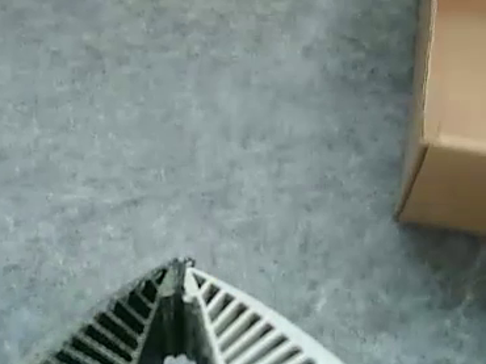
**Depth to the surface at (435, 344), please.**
8.3 in

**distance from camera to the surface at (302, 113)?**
10.8 in

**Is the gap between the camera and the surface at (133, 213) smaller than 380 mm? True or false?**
true

